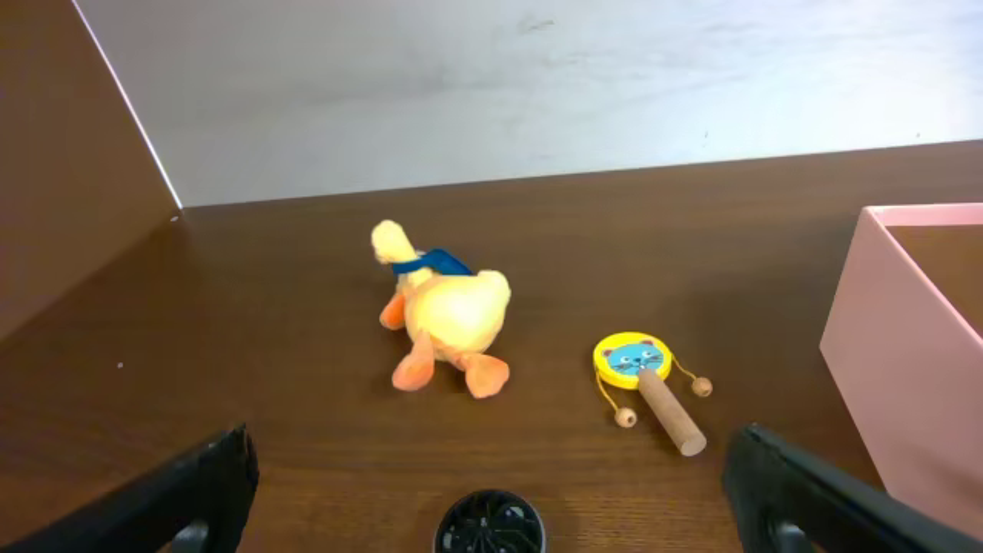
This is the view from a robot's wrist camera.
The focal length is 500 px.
From the wrist camera's view, which side of the small wooden rattle drum at pixel [633, 358] faces away from the gripper: left or right? Answer: right
If the small wooden rattle drum at pixel [633, 358] and the yellow plush duck at pixel [449, 306] traded places, would the small wooden rattle drum at pixel [633, 358] then be on the left or right of the yellow plush duck at pixel [449, 306] in the photo? Answer: left
